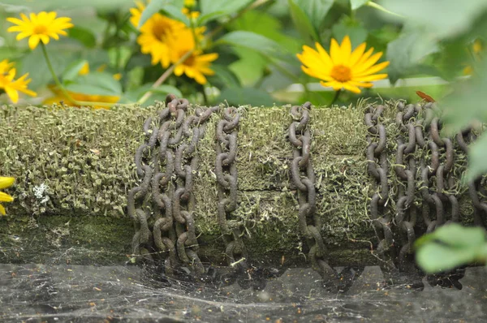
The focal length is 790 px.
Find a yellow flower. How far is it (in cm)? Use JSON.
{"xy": [342, 66], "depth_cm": 58.9}
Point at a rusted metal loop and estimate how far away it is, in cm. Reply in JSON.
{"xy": [305, 149], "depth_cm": 48.6}
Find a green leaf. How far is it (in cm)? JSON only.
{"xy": [251, 42], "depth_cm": 65.3}
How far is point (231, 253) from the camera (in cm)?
49.7
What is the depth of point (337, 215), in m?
0.491
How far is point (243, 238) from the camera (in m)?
0.497
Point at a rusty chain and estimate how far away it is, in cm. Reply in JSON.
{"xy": [308, 193], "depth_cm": 48.5}
